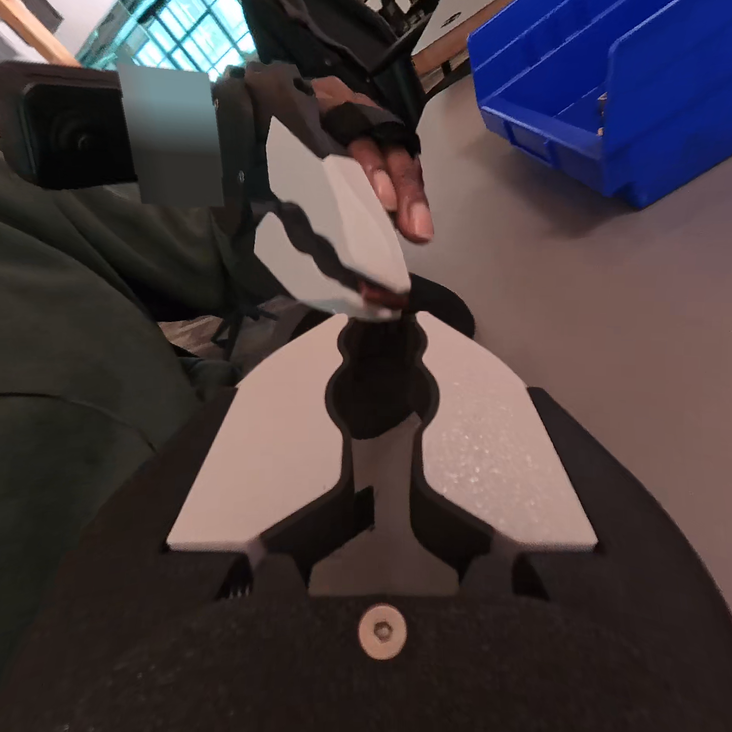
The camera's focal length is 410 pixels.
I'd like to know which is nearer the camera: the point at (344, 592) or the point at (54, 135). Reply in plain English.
That would be the point at (54, 135).
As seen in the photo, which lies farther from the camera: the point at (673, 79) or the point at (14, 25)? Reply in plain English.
The point at (14, 25) is the farther one.
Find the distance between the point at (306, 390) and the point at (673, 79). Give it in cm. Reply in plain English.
Just about 24 cm.
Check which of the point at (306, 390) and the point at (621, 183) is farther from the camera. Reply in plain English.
The point at (621, 183), by depth.
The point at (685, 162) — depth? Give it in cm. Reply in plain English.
22 cm.
